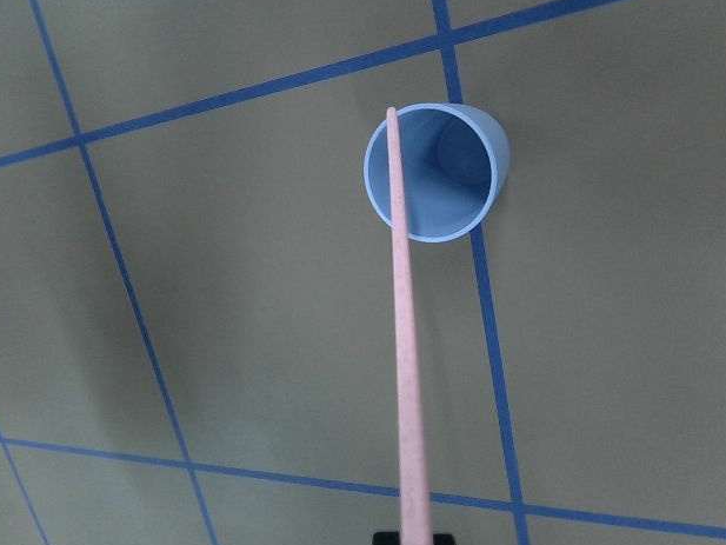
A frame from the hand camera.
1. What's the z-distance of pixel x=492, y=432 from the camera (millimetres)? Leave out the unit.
470
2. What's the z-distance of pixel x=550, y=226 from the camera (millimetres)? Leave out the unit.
390
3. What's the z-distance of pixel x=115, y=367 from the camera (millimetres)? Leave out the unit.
673
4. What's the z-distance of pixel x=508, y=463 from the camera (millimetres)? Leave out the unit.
473
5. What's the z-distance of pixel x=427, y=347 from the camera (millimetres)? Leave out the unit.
470
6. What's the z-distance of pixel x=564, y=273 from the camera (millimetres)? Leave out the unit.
397
